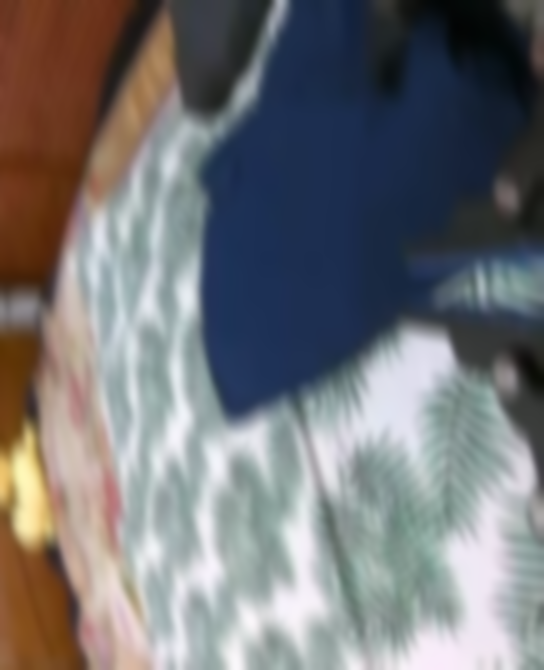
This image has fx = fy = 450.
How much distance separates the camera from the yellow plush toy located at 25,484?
144.9cm.
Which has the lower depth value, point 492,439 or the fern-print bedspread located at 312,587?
Point 492,439.
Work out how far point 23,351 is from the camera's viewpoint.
178.5cm.
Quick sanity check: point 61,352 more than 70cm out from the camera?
Yes.
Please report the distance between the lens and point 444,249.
10.4cm.
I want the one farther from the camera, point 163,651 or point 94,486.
Point 94,486.
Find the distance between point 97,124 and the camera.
84.9cm.
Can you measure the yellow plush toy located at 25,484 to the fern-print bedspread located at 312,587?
147.6cm.
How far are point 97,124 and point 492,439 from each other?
94.7cm.
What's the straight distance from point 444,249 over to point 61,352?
144.5cm.
